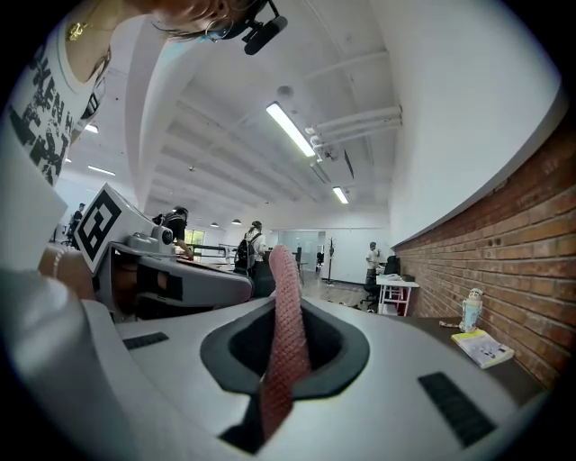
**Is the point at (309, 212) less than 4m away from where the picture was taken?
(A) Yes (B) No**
B

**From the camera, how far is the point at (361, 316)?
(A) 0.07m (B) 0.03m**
A

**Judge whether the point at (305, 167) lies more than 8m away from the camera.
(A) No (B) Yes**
A

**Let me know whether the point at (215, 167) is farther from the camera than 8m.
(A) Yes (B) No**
B

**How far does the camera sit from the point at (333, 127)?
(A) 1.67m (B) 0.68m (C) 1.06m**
A

